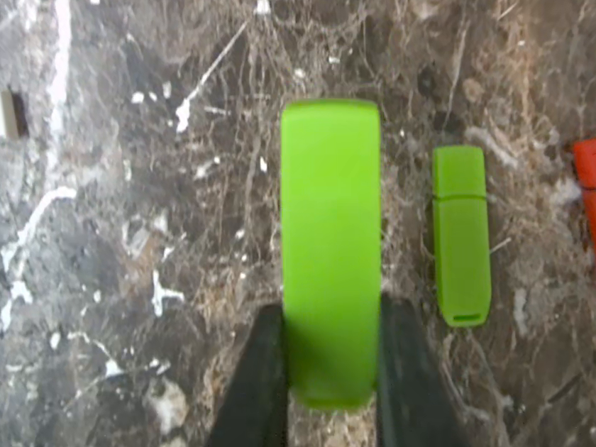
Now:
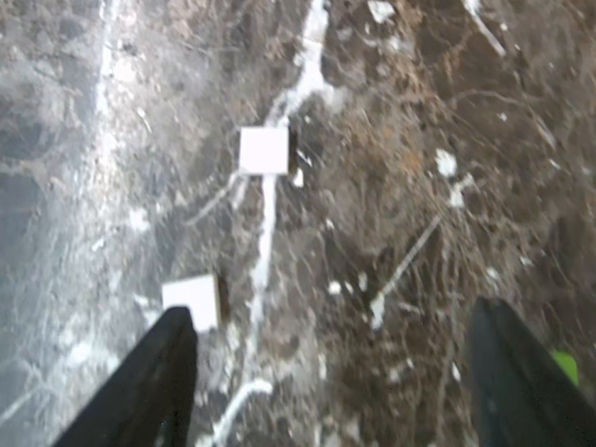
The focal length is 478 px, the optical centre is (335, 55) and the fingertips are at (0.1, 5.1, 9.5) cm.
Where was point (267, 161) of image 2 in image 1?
out of view
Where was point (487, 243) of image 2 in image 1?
[294, 45]
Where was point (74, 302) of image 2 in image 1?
out of view
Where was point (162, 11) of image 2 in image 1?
out of view
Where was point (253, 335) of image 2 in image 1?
[54, 147]
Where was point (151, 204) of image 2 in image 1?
out of view
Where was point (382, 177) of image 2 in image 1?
out of view
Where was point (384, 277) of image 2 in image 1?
[189, 84]
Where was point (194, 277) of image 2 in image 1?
out of view
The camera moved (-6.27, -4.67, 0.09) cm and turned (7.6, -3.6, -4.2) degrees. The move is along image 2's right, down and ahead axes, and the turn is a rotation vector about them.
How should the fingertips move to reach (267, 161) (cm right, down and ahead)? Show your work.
In image 1: out of view, so can't triangulate
Depth ≈ 17.6 cm
Right of the camera ≈ -2.5 cm
Down from the camera ≈ 3.6 cm
From the fingertips = (right, down, depth) − fingertips = (-2.5, 3.6, 17.6) − (0.1, 5.1, 9.5) = (-2.6, -1.5, 8.1) cm
Is that point where the fingertips would close? no
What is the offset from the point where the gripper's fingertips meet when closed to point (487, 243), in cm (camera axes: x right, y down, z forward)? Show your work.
In image 1: (294, 45)
Lens distortion: small
Corrected for the turn = (294, 45) rotated by (-7.6, 3.6, 4.2) degrees = (323, 107)
Shift in x = 323 − 487 = -164 px
Pixels from centre = 323 − 335 = -12 px
Depth = (focal length × move right − pixels from centre × move ahead) ÷ shift = (478 × (-6.27) − (-12) × 0.09) ÷ (-164) = (-2997.06 − (-1.08)) ÷ (-164) = -2995.98 ÷ (-164) = 18.3 cm
Right of the camera ≈ 5.8 cm
Down from the camera ≈ 6.7 cm
From the fingertips = (right, down, depth) − fingertips = (5.8, 6.7, 18.3) − (0.1, 5.1, 9.5) = (5.7, 1.6, 8.8) cm
Is that point where the fingertips would close? no
